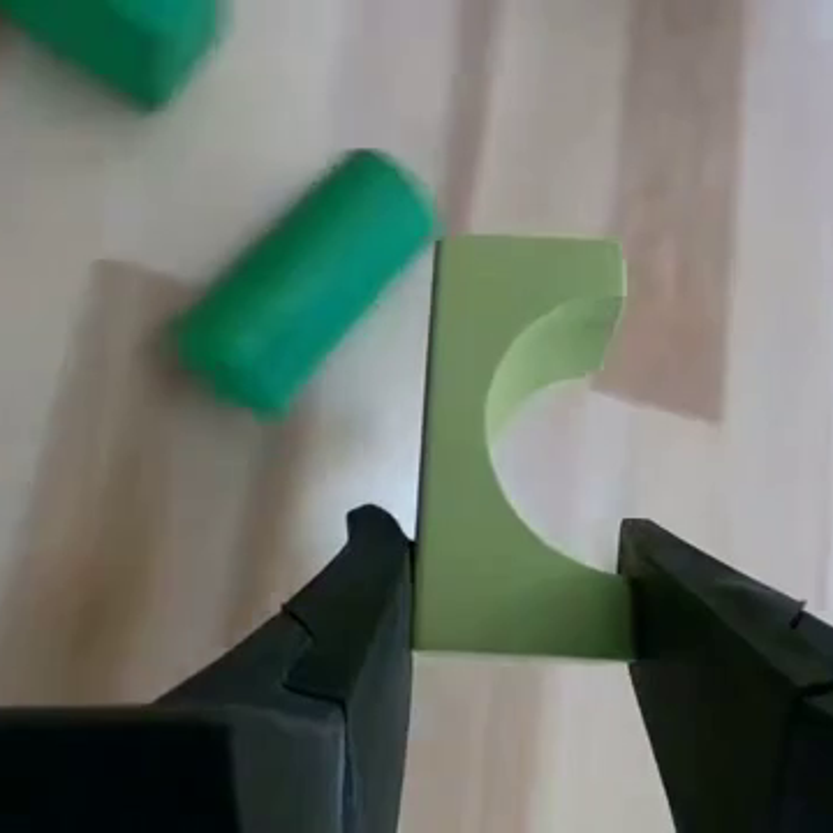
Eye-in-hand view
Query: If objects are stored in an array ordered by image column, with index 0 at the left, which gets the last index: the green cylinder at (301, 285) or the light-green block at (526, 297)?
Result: the light-green block
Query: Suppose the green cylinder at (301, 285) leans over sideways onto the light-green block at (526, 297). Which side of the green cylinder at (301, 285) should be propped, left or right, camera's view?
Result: right
